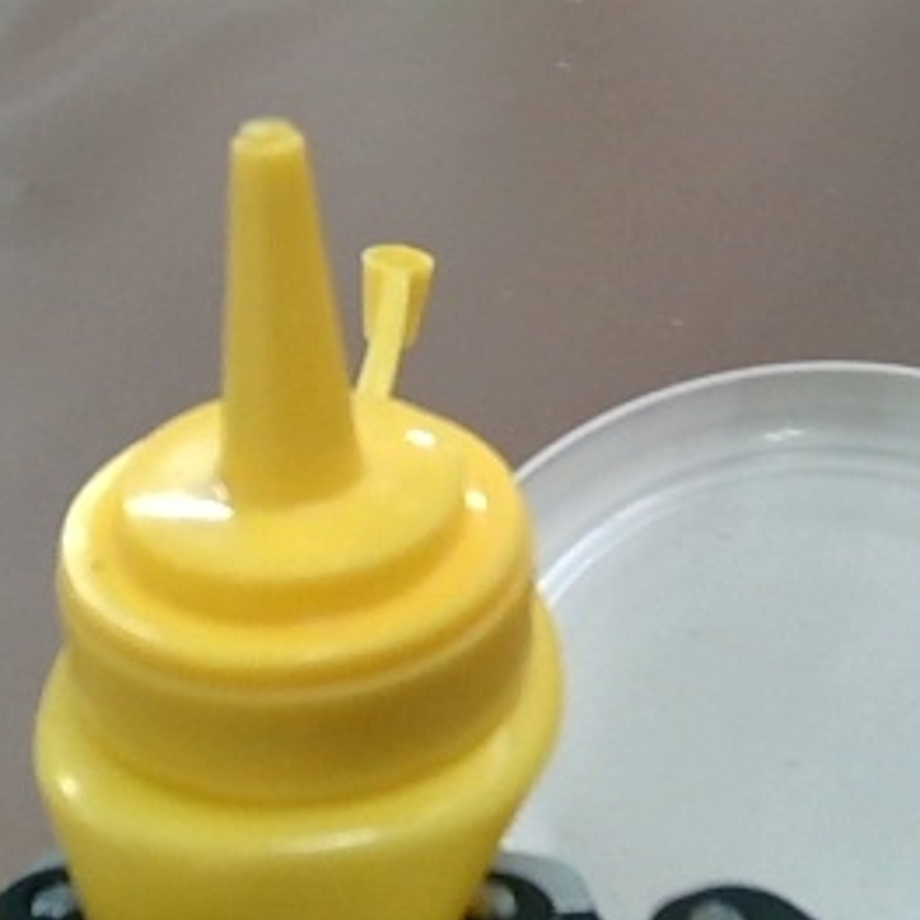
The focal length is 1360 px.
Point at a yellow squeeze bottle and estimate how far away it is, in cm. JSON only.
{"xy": [302, 704], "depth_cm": 9.6}
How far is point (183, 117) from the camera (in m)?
0.65
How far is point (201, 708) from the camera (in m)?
0.10
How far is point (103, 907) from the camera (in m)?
0.10
